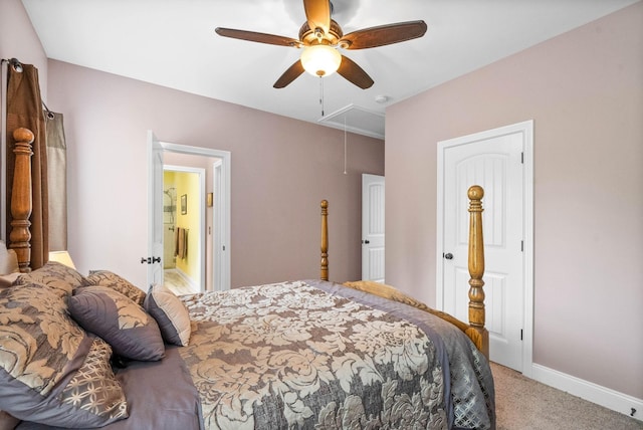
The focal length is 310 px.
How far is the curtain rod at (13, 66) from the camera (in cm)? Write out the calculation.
Opposite edges: (1, 59), (22, 71)
Physical size ≈ 13.8 cm
Apparent size = √((22 − 1)² + (71 − 59)²) = 24 px
Depth = focal length × physical size / apparent size = 310 × 13.8 / 24 = 178.2 cm
